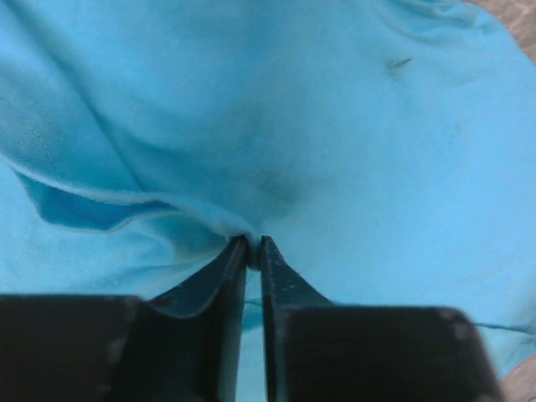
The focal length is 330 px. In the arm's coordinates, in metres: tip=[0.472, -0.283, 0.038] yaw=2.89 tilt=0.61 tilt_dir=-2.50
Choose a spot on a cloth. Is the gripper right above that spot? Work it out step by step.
Cloth: at (360, 131)
Spot straight below the gripper: (243, 228)
Error right in the image ≈ 0.065 m
Error up in the image ≈ 0.043 m
Image right, in the arm's axes = (cos(yaw), sin(yaw)) = (cos(2.89), sin(2.89)) = (-0.969, 0.249)
Image up, in the arm's axes = (-sin(yaw), cos(yaw)) = (-0.249, -0.969)
Move = error right × image right + error up × image up = 0.065 × (-0.969, 0.249) + 0.043 × (-0.249, -0.969) = (-0.074, -0.025) m
Goal = tip + move = (0.472, -0.283) + (-0.074, -0.025) = (0.398, -0.308) m
Distance to move = √((-0.074)² + (-0.025)²) = 0.078 m
Lined up (within 0.02 m)? 0.078 ≥ 0.02, so no
